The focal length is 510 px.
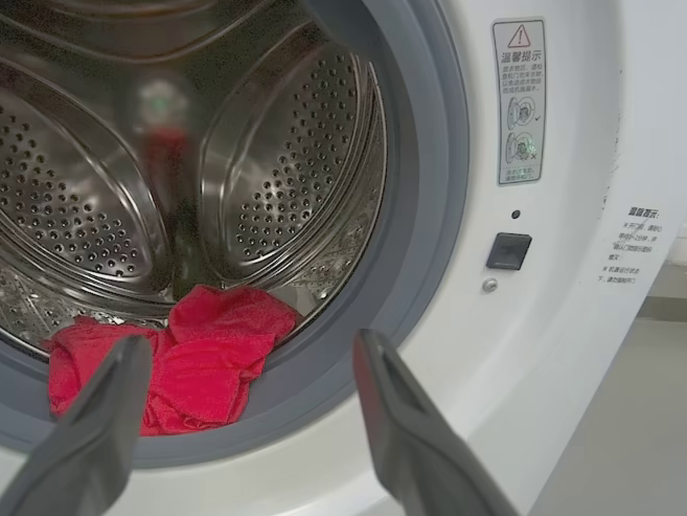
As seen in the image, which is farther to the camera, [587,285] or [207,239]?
[207,239]

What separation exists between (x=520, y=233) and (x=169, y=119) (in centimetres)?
41.5

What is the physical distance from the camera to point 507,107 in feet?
0.91

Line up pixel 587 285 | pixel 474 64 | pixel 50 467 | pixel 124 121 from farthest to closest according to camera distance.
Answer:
pixel 124 121 > pixel 587 285 > pixel 474 64 > pixel 50 467

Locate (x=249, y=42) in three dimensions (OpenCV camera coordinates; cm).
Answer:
(-10.0, -22.9, 54.9)

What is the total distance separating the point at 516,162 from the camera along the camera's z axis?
293 millimetres

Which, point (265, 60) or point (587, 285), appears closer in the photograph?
point (587, 285)

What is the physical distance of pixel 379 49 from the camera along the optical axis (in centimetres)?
25.9

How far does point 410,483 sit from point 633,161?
10.69 inches

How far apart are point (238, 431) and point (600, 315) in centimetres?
23.6

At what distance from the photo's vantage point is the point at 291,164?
1.999 ft

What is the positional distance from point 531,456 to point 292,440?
17.5 cm

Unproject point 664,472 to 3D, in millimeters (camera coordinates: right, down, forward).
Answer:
(553, 373, 926)

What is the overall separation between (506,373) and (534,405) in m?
0.04

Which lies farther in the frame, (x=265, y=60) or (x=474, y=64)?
(x=265, y=60)

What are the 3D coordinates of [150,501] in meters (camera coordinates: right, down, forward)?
(-0.130, 0.166, 0.319)

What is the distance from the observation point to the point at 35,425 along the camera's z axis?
10.82 inches

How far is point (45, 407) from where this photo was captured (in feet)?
0.95

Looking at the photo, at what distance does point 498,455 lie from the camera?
0.36 meters

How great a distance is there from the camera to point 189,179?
1.949 ft

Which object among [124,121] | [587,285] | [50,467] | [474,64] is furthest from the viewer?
[124,121]

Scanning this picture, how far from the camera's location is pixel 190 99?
0.56 meters

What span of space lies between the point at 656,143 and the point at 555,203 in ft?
0.18
